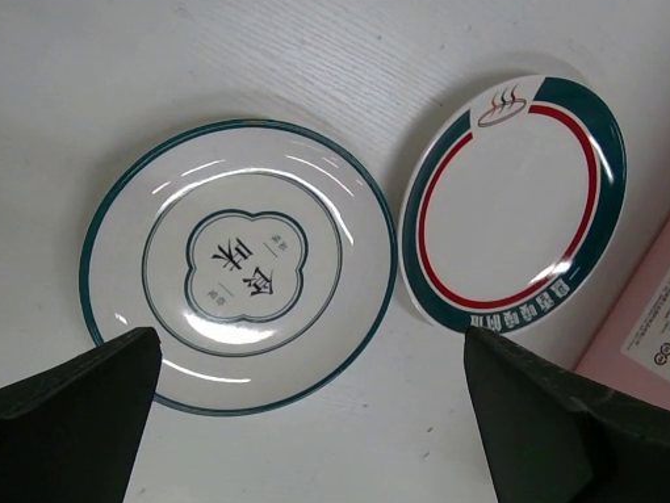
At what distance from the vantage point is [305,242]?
308 mm

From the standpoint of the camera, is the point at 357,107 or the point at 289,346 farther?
the point at 289,346

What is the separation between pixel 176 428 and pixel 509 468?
0.864 ft

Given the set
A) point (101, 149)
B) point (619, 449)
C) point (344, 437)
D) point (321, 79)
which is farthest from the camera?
point (344, 437)

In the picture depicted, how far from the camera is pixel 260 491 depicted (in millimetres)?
368

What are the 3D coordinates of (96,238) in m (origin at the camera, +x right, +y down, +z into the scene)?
(-0.120, -0.007, 0.256)

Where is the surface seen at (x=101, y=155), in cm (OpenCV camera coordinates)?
(-11.6, -4.8, 25.6)

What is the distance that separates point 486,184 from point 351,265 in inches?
4.07

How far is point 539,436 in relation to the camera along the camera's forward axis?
9.7cm

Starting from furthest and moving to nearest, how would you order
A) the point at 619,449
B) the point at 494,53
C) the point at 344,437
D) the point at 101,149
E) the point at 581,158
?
the point at 344,437, the point at 581,158, the point at 494,53, the point at 101,149, the point at 619,449

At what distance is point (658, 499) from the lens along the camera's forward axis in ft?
0.201

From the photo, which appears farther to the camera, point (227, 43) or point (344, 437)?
point (344, 437)

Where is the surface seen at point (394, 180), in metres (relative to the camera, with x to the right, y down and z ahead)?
(0.036, -0.043, 0.317)

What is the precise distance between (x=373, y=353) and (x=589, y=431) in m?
0.284

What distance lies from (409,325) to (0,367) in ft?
0.824

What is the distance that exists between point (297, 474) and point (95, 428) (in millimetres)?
298

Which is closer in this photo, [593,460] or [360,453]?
[593,460]

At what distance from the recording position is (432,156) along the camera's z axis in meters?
0.308

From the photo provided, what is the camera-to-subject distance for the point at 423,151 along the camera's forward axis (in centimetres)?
30.1

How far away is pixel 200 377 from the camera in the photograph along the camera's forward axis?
1.030 feet

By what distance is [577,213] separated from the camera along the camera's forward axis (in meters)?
0.372

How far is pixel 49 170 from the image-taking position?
0.250 meters

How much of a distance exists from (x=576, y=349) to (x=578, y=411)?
1.281 ft
